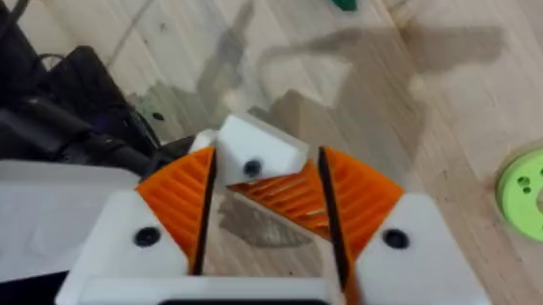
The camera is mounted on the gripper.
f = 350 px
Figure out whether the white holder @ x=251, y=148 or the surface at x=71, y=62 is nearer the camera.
The white holder @ x=251, y=148.
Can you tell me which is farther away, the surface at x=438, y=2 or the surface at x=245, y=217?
The surface at x=245, y=217.
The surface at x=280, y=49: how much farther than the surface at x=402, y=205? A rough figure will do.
22cm.
